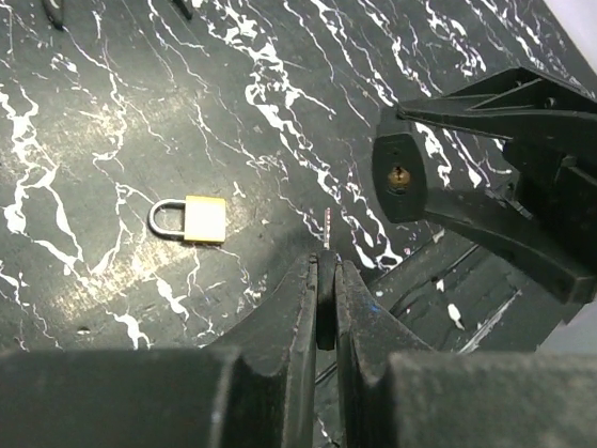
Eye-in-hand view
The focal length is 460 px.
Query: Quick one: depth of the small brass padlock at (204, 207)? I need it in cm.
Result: 36.1 centimetres.
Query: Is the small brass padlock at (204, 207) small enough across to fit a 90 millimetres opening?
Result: Yes.
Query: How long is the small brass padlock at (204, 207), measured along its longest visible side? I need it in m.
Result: 0.058 metres.
